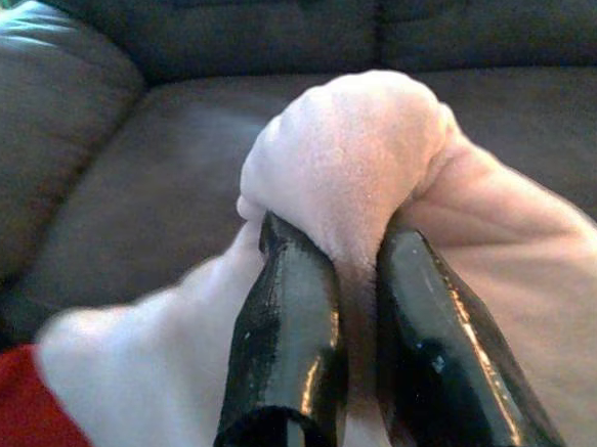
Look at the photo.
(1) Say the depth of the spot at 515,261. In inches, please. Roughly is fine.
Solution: 4
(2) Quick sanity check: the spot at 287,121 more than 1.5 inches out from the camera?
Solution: Yes.
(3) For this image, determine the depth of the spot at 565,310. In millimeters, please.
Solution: 93
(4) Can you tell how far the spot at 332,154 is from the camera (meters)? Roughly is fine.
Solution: 0.08
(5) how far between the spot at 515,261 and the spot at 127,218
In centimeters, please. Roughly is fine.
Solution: 53
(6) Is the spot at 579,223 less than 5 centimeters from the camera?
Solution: No.
